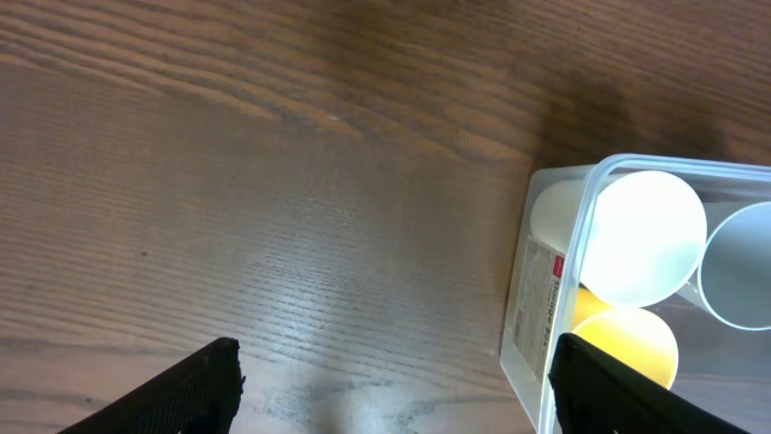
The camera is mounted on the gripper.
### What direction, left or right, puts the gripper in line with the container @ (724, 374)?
Right.

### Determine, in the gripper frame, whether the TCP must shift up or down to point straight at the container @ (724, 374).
Down.

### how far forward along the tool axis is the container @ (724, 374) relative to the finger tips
0.173 meters.

